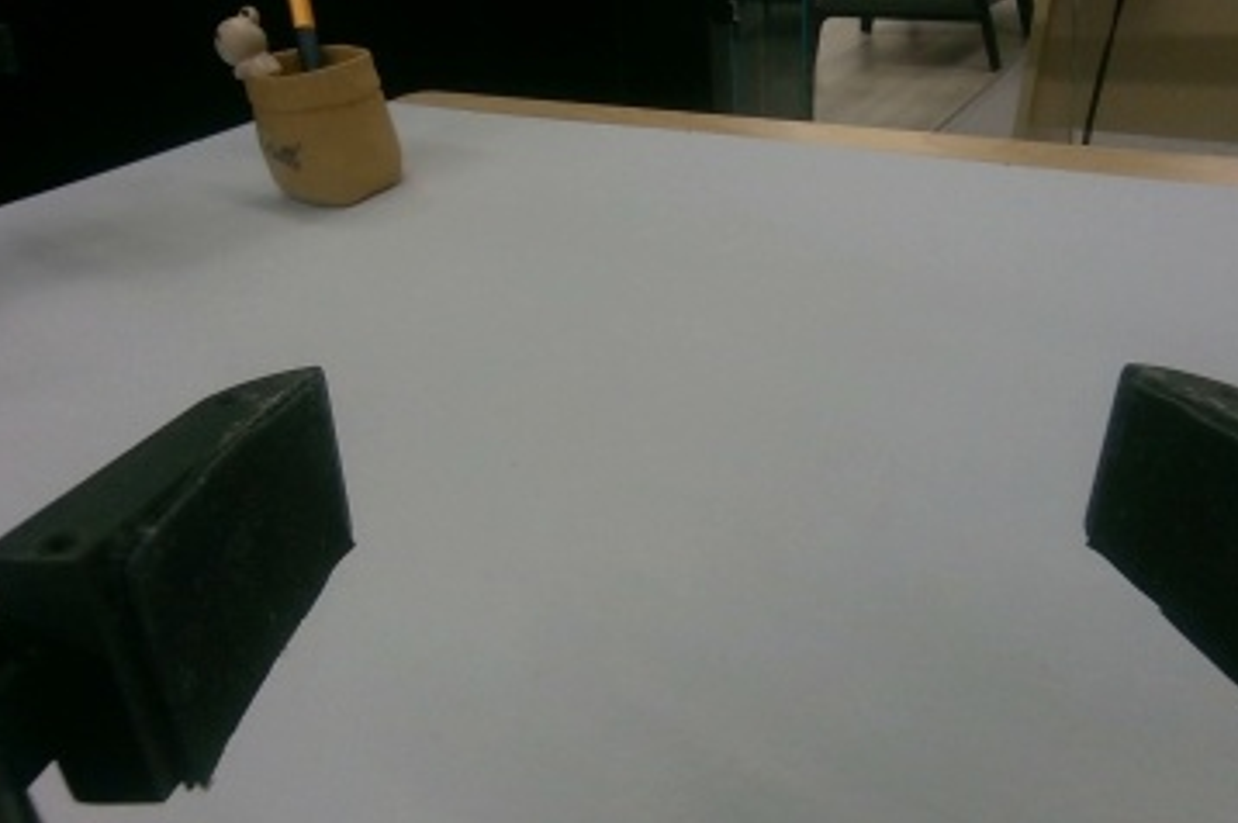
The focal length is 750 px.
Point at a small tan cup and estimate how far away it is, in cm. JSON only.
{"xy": [319, 108], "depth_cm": 42.2}
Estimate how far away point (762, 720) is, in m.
0.165
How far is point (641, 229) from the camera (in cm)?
38.2
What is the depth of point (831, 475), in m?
0.225
